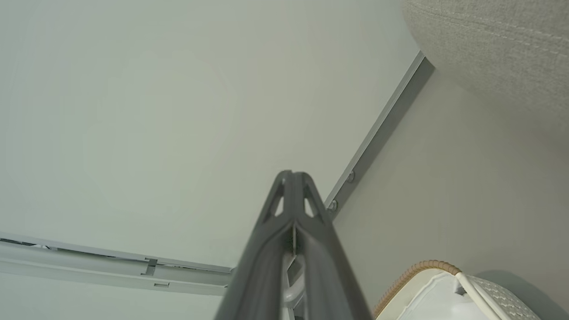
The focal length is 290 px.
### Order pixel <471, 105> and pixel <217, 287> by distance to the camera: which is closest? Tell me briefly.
Pixel <471, 105>, it seems.

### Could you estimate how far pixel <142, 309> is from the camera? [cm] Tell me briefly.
Roughly 66.7 cm from the viewpoint.

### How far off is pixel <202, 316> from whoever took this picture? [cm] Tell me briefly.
71.6 cm or so.

